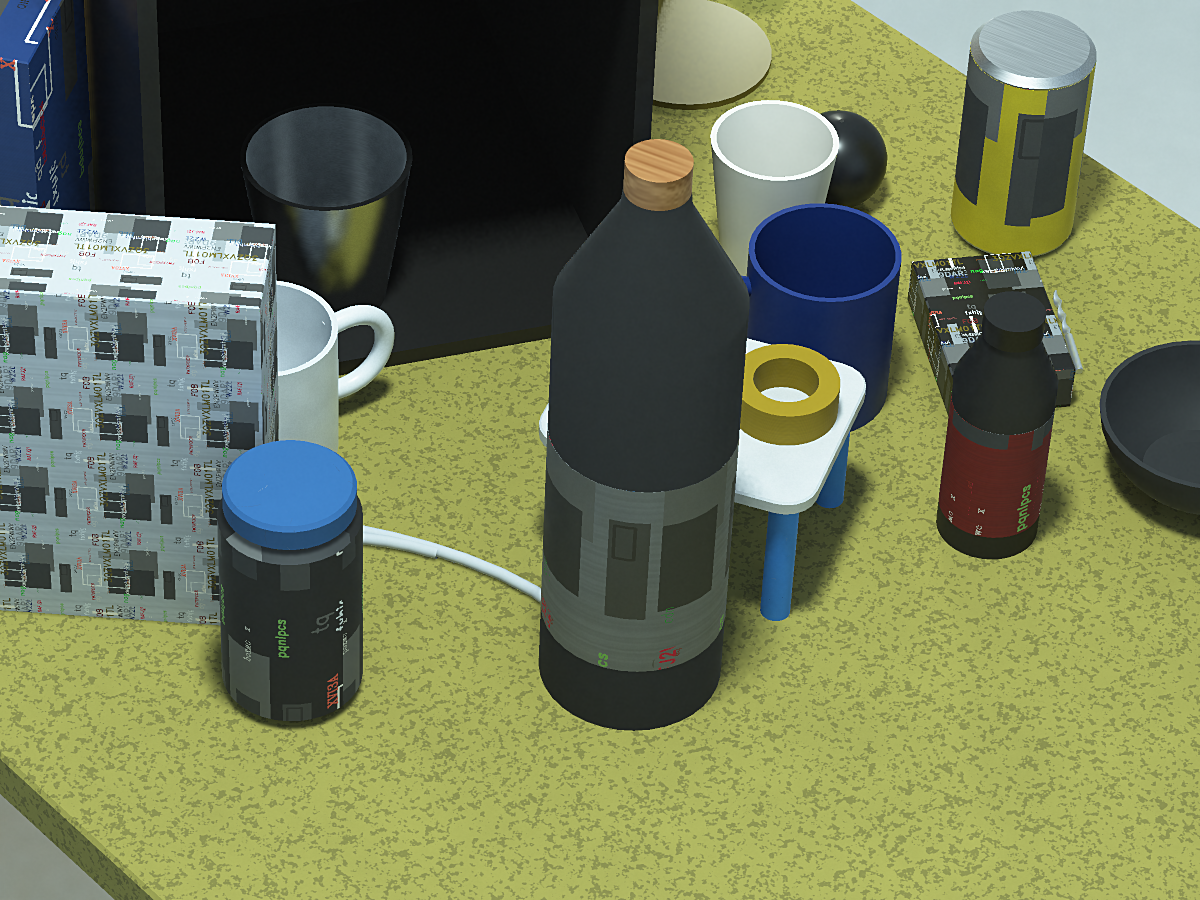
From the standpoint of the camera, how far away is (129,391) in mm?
2013

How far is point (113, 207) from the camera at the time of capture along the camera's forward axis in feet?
7.349

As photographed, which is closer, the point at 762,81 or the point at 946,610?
the point at 946,610

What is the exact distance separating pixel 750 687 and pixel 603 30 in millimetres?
357

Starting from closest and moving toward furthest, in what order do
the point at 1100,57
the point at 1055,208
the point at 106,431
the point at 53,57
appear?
the point at 106,431 → the point at 53,57 → the point at 1055,208 → the point at 1100,57

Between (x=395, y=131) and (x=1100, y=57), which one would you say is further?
(x=1100, y=57)

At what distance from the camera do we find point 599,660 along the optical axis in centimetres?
204.4

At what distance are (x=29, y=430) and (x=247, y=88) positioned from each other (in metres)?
0.427

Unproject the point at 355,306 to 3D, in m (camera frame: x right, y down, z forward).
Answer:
(-0.122, -0.072, 2.187)

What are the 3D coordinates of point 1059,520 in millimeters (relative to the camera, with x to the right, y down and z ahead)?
(230, 35, 2190)

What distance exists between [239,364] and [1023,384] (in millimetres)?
382

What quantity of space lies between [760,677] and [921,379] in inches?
9.32

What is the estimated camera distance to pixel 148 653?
2098mm

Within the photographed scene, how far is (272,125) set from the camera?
88.45 inches

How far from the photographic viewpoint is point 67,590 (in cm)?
210.3

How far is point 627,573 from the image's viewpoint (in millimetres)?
2002

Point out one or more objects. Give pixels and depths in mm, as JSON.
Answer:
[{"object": "can", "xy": [1022, 133], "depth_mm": 2277}, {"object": "bottle", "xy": [642, 455], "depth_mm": 1952}]

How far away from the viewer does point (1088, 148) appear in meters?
3.554
